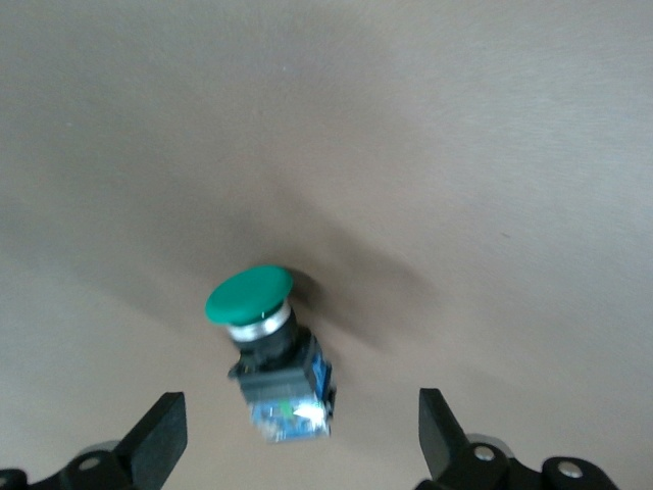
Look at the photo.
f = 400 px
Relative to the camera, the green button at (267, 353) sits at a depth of seventeen centimetres.
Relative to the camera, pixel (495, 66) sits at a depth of fourteen centimetres.
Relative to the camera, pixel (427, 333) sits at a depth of nineteen centimetres.
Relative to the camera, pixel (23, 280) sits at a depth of twenty-one centimetres.
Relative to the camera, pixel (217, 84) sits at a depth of sixteen centimetres.
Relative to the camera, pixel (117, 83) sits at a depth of sixteen centimetres.
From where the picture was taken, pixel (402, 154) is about sixteen centimetres away.
